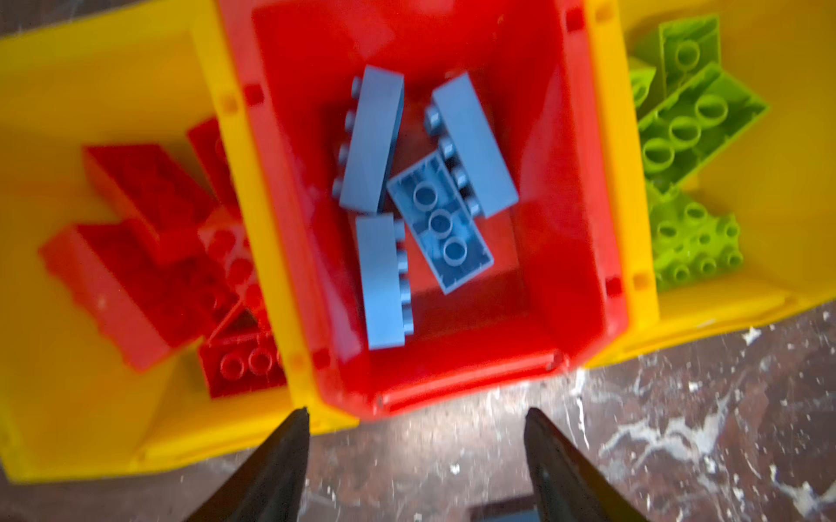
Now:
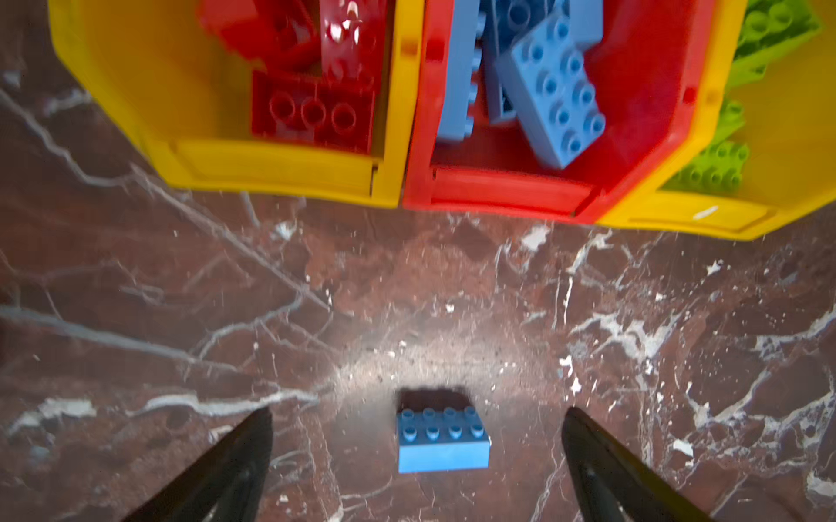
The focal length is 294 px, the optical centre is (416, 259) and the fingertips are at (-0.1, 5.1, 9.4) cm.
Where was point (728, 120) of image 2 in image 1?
[691, 226]
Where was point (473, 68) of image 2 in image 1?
[401, 271]
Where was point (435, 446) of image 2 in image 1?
out of view
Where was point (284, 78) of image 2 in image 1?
[226, 343]
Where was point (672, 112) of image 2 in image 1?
[601, 308]
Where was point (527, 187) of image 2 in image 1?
[486, 371]
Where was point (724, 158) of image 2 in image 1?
[709, 242]
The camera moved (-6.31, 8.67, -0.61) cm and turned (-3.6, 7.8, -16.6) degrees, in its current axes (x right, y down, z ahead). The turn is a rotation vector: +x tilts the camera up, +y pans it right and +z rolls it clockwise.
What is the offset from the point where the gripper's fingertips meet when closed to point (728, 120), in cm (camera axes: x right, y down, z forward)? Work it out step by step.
Match in image 1: (691, 226)
Lens distortion: small
Corrected for the turn = (691, 226) rotated by (3.6, -7.8, 16.6) degrees = (625, 278)
Shift in y = 278 - 120 = 158 px
Pixels from centre = 278 - 259 = 19 px
Depth = (focal length * move down - pixels from centre * move ahead) / shift = (294 * 8.67 - 19 * (-0.61)) / 158 = (2548.98 - (-11.59)) / 158 = 2560.57 / 158 = 16.2 cm
Right of the camera ~ 17.3 cm
Down from the camera ~ -7.2 cm
From the fingertips = (right, down, depth) - fingertips = (17.3, -7.2, 16.2) - (-0.1, 5.1, 9.4) = (17.4, -12.3, 6.8) cm
Between the fingers? no
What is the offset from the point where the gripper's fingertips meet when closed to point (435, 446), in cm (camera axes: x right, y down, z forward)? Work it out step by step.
Match in image 1: out of view, so can't triangulate
Estimated depth ~ 19.6 cm
Right of the camera ~ 1.2 cm
Down from the camera ~ 11.7 cm
From the fingertips = (right, down, depth) - fingertips = (1.2, 11.7, 19.6) - (-0.1, 5.1, 9.4) = (1.3, 6.6, 10.2) cm
Between the fingers? no
